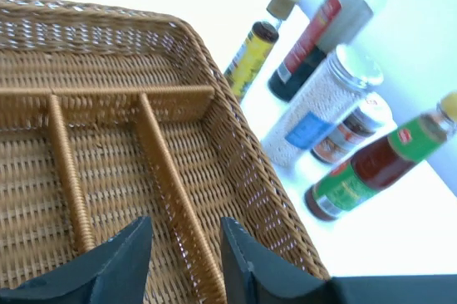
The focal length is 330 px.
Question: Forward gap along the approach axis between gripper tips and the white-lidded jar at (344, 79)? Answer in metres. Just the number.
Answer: 0.202

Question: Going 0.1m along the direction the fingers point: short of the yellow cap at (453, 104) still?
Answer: yep

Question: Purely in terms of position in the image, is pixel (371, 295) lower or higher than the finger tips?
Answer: lower

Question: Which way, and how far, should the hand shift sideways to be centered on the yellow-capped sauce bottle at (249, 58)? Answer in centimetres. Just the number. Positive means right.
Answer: +7.2

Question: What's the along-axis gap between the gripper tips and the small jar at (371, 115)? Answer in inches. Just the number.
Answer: 9.3

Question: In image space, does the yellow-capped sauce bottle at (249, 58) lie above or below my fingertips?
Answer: above

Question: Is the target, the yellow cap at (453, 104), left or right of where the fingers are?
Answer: right

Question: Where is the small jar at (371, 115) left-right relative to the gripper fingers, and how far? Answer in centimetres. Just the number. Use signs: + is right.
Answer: +22.1

